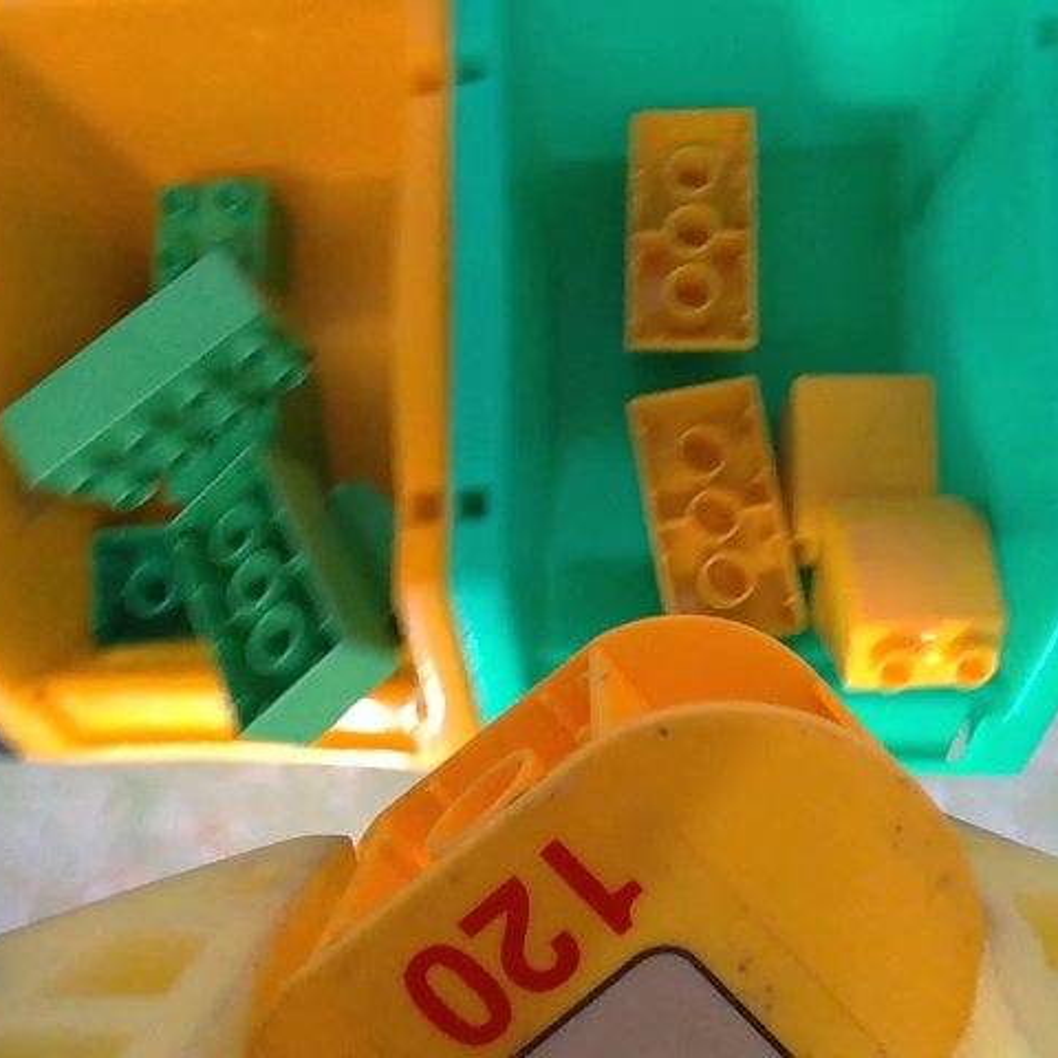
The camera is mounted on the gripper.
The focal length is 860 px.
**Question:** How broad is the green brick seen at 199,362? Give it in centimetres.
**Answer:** 4.1 centimetres

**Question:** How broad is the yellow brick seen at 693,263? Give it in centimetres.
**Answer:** 3.2 centimetres

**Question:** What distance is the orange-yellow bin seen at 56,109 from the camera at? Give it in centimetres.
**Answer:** 21.4 centimetres

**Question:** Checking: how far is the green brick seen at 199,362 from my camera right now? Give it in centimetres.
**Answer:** 18.7 centimetres

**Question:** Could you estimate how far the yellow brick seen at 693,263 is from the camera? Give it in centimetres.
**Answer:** 22.0 centimetres

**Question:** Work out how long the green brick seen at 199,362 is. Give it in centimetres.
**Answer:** 6.4 centimetres

